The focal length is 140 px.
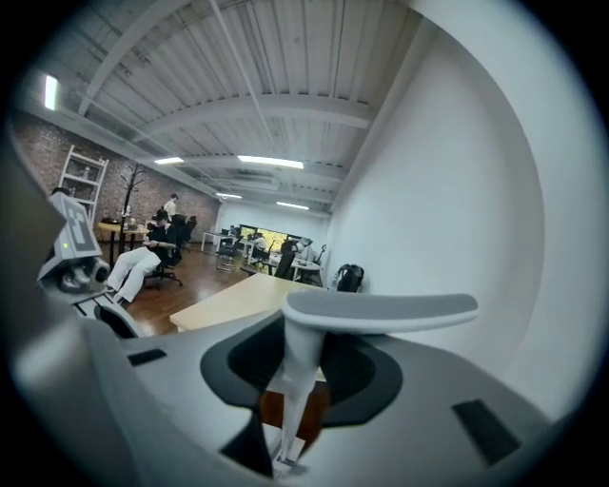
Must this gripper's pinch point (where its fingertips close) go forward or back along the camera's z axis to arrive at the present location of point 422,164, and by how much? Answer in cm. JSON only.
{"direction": "forward", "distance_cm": 53.1}

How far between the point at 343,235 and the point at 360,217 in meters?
0.883

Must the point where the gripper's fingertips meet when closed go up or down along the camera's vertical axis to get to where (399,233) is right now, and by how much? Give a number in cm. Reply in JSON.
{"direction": "up", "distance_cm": 9.7}

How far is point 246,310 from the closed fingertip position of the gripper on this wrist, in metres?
0.720

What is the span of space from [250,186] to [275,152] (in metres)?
2.050

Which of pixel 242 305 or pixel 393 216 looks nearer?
pixel 242 305

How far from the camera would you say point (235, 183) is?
4336 millimetres

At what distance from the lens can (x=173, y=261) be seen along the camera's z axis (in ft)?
5.992

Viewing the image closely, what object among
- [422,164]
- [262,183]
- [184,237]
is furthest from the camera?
[262,183]

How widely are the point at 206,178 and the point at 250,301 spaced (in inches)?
212.40

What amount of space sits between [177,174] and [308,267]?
5.394m

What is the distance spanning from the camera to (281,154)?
3119 mm

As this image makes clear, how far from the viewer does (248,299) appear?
813 mm

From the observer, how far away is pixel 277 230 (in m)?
4.713

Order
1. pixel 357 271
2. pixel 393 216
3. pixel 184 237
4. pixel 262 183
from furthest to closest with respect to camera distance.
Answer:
pixel 262 183 → pixel 184 237 → pixel 357 271 → pixel 393 216

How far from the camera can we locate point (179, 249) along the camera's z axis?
1940 mm

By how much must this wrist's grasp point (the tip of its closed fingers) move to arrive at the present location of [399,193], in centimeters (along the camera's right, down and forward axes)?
(69.0, -38.7, 78.3)

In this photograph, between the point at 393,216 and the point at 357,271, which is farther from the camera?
the point at 357,271

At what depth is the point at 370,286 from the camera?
1060mm

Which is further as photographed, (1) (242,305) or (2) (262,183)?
(2) (262,183)

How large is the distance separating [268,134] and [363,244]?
210.7cm

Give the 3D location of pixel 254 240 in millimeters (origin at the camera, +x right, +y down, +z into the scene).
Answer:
(-1637, -6, 4684)

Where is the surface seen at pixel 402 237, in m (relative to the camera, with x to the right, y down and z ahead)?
(0.606, -0.019, 0.782)

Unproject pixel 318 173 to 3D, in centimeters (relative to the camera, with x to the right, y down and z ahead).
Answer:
(35.9, -160.6, 326.1)

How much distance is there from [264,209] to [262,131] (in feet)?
8.783

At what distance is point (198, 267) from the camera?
3101mm

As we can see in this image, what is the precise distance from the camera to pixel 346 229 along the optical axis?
244.3 cm
